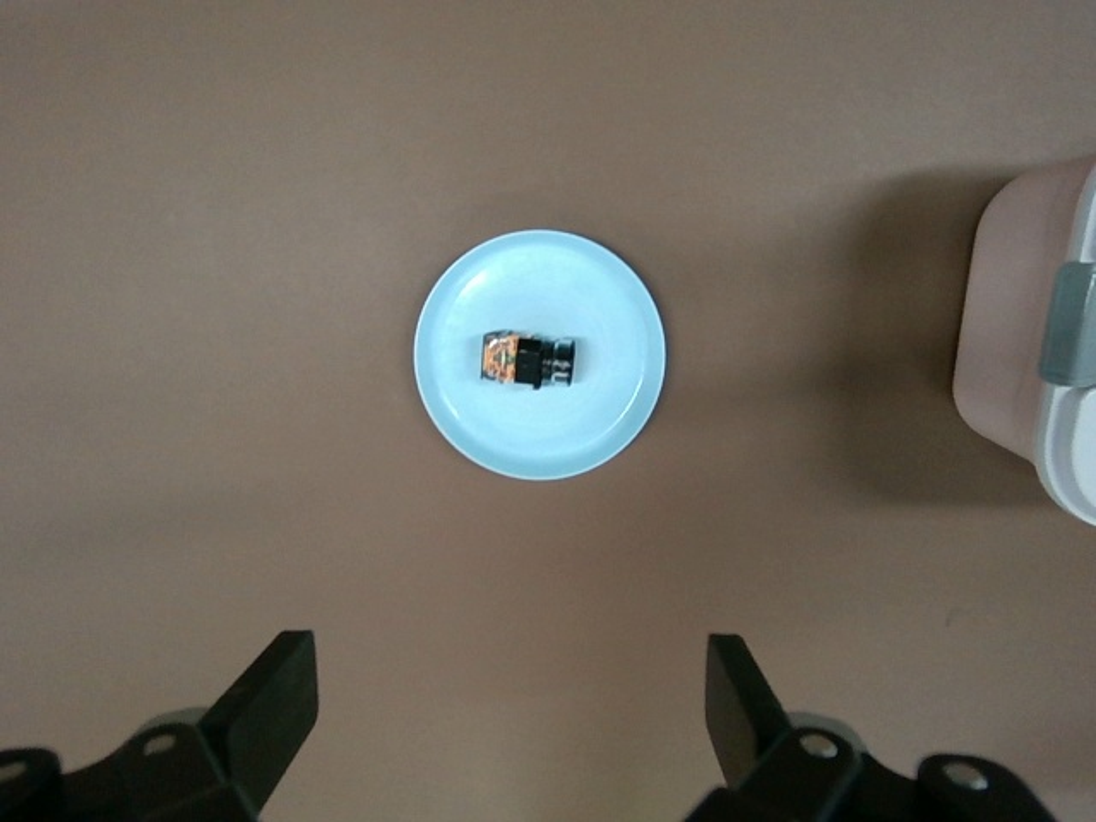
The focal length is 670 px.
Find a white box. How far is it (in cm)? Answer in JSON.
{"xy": [1047, 345], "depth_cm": 35.8}
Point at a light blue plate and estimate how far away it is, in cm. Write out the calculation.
Position in the image: (565, 439)
Edge pixels: (413, 355), (667, 355)
Apparent size = 667 - 413 = 254 px
Real size ~ 18.7 cm
Distance = focal length * real size / apparent size = 670 * 18.7 / 254 = 49.3 cm
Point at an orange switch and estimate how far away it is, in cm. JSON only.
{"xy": [528, 360], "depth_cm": 47.4}
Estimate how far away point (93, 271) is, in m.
0.50
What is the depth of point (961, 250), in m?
0.49
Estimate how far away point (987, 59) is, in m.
0.45
